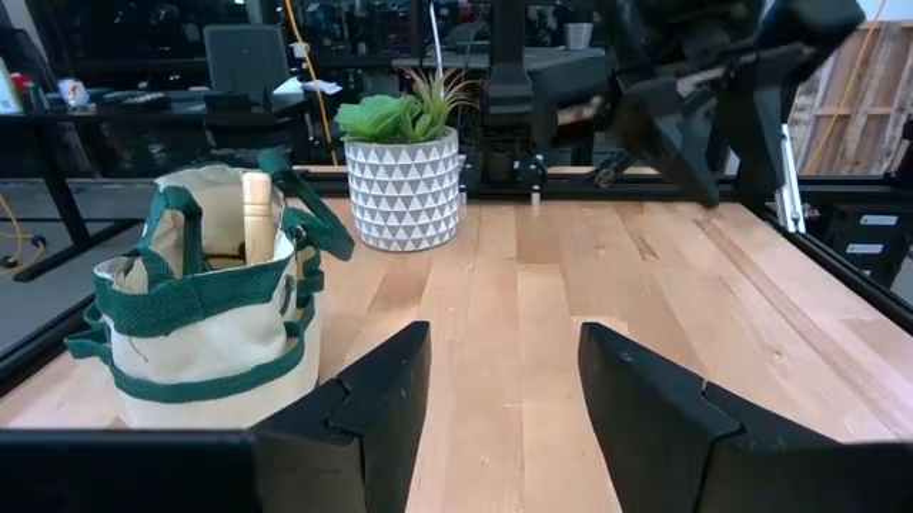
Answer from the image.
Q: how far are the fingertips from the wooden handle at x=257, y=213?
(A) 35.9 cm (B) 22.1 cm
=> (B) 22.1 cm
